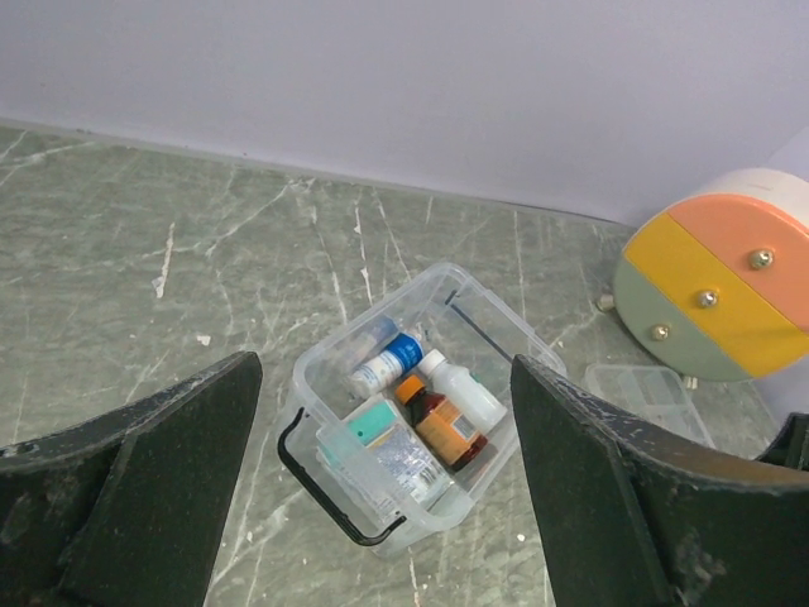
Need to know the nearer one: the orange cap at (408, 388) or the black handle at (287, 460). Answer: the black handle
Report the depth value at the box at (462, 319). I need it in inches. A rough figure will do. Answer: 21 in
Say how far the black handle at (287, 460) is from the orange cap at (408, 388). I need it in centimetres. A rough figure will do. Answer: 15 cm
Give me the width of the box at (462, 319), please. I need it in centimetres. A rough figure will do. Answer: 16 cm
